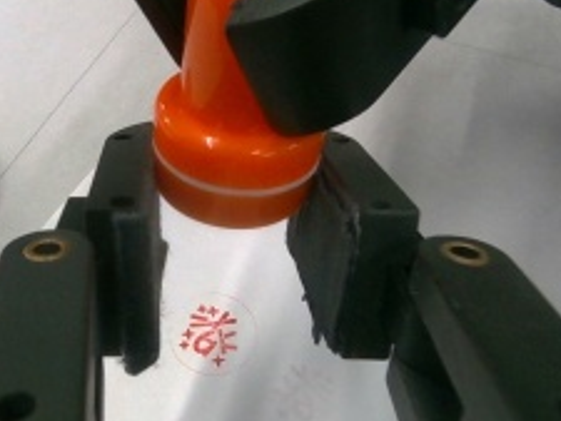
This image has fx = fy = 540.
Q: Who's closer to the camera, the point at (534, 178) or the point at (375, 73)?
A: The point at (375, 73), by the look of it.
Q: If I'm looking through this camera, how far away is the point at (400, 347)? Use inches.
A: 3.3 inches.
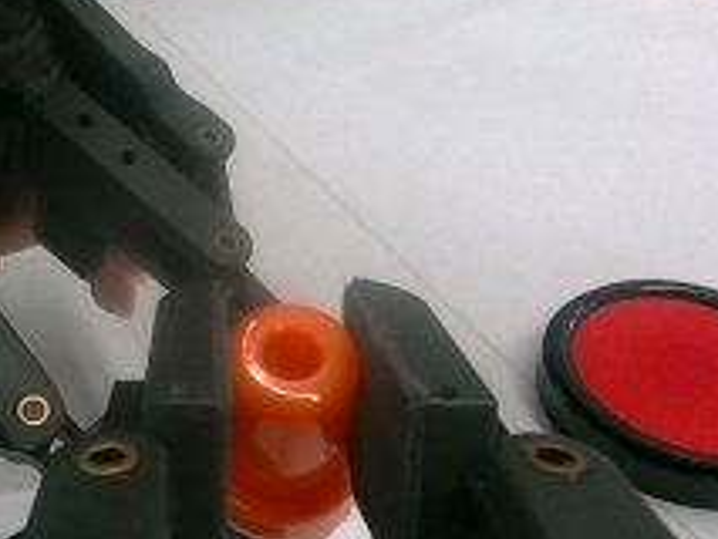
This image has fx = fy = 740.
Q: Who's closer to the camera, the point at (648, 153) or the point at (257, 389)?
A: The point at (257, 389), by the look of it.
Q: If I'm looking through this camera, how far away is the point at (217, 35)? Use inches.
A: 15.5 inches.
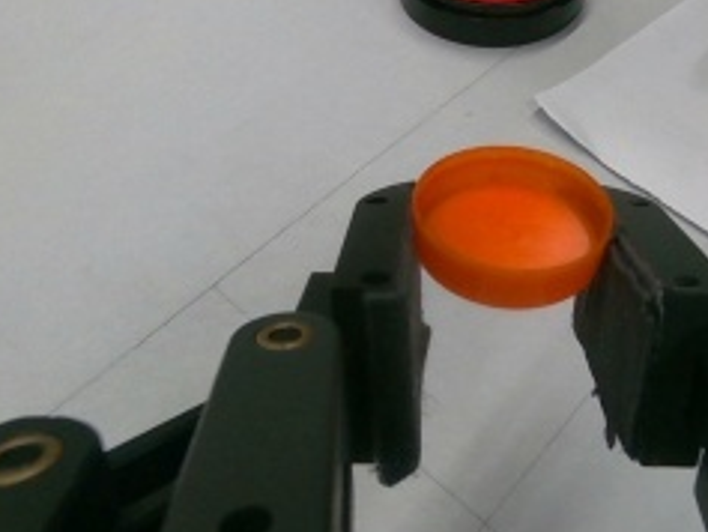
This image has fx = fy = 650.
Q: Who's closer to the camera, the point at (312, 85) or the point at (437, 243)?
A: The point at (437, 243), by the look of it.
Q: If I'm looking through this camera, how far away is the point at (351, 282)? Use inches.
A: 3.3 inches.
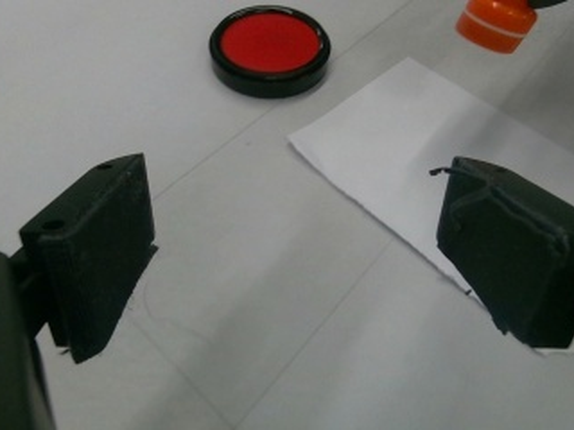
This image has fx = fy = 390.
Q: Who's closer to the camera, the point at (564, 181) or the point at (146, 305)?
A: The point at (146, 305), by the look of it.
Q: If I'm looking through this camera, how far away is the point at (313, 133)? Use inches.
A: 7.9 inches.
